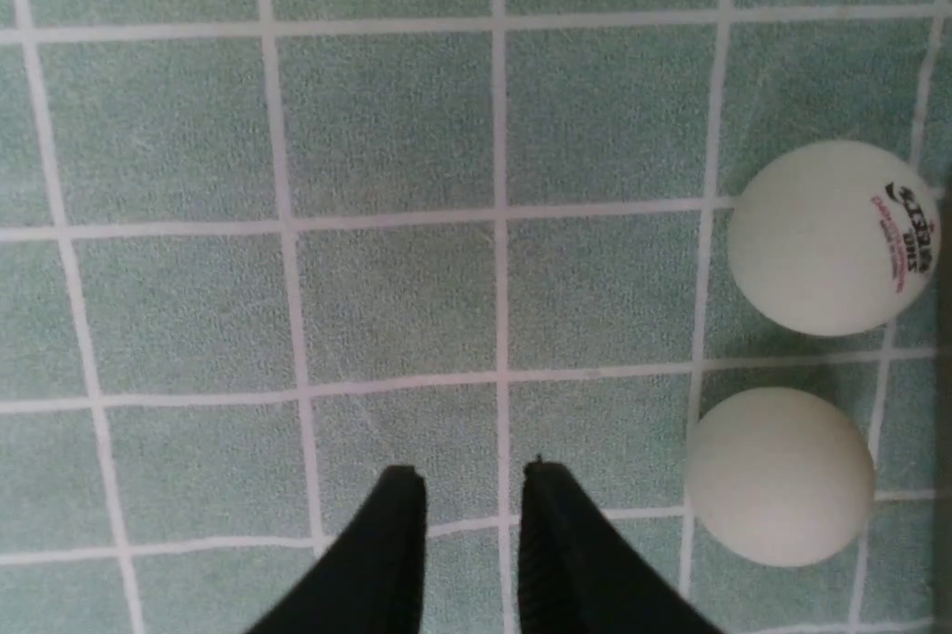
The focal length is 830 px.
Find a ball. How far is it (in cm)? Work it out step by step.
Position in the image: (833, 239)
Endpoints: (827, 141), (840, 335)
Apparent span = sqrt((840 - 827)^2 + (335 - 141)^2) = 194 px
True span ≈ 3.8 cm
Distance from the camera = focal length * true span / apparent span = 830 * 3.8 / 194 = 16.3 cm
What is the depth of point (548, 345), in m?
0.194
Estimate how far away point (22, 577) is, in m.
0.199
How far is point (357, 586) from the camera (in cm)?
8.3
